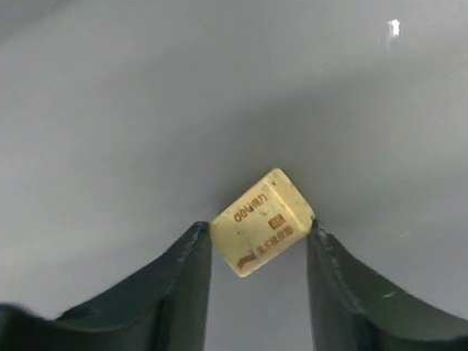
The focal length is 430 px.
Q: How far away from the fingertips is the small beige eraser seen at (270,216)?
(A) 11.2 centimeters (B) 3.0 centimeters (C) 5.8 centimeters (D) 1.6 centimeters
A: D
